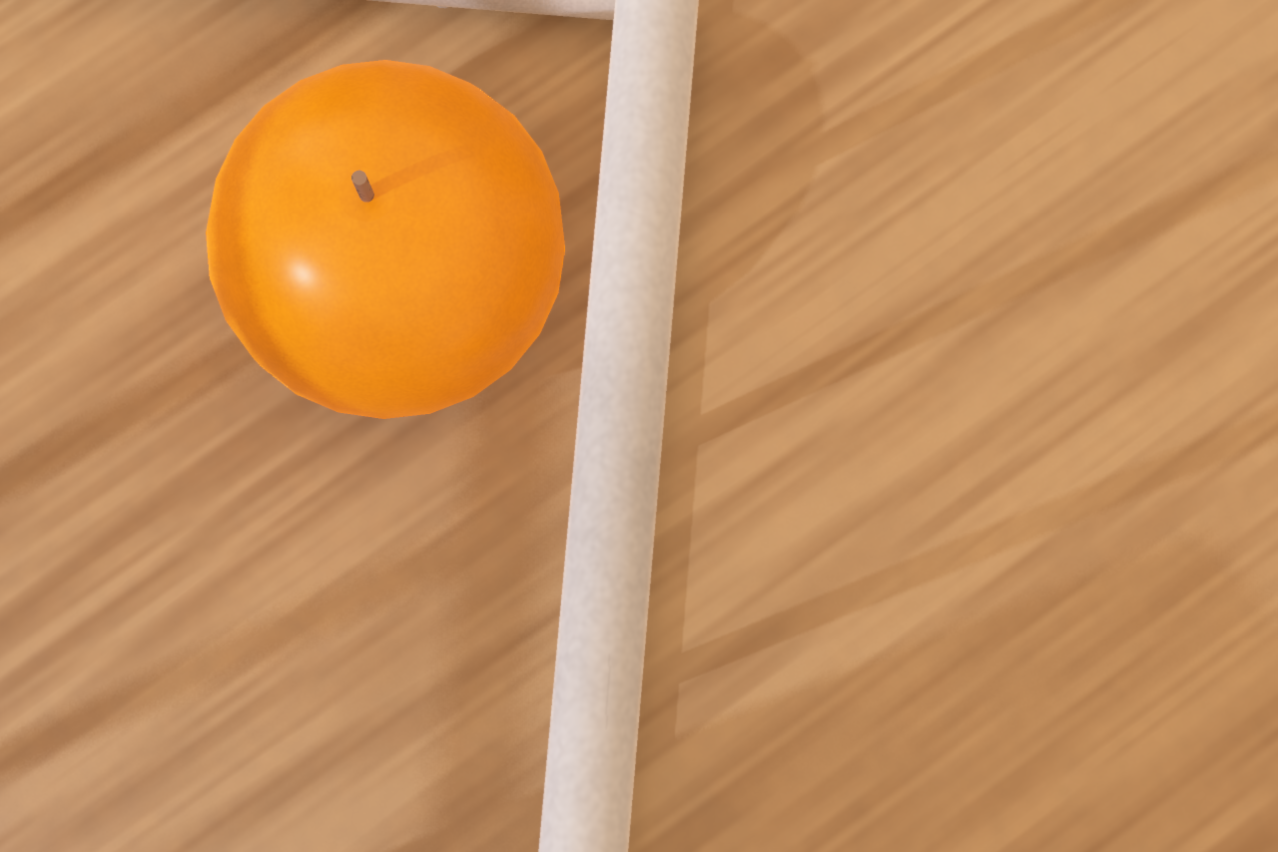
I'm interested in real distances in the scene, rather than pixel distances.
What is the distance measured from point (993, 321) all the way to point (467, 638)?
0.119m

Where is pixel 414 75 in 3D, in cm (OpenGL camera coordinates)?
(-3.9, 6.1, -36.1)

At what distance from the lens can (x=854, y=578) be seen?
1.297 feet

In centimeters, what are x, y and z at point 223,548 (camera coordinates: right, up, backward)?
(-8.0, -2.3, -39.6)

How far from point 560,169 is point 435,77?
51mm

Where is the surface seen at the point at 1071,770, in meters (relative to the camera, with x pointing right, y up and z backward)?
(0.082, -0.065, -0.389)

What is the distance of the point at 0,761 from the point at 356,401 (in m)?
0.101

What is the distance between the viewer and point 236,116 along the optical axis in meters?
0.410

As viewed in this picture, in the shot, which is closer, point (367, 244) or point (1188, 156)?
point (367, 244)

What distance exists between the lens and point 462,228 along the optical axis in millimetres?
349

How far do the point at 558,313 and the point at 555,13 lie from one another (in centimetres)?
6.0

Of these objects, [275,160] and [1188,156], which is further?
[1188,156]

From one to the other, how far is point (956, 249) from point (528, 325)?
0.093 metres

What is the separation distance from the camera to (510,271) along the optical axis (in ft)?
1.165

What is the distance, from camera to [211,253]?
0.363 m

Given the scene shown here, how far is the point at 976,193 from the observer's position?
40.8 cm

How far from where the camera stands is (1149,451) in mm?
400

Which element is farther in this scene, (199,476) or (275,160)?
(199,476)

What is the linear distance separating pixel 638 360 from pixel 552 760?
0.037 metres

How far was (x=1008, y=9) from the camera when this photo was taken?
415mm

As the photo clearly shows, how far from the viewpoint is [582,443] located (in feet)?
0.614
